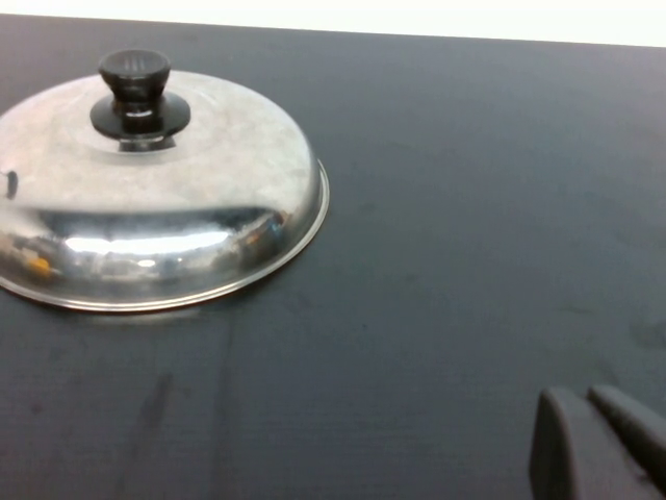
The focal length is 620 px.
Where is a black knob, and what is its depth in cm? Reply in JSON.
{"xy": [139, 111], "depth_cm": 30.7}
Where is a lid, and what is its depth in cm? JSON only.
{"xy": [149, 198], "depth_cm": 28.3}
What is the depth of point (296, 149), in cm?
33.7
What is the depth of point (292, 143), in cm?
34.0
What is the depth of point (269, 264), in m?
0.30
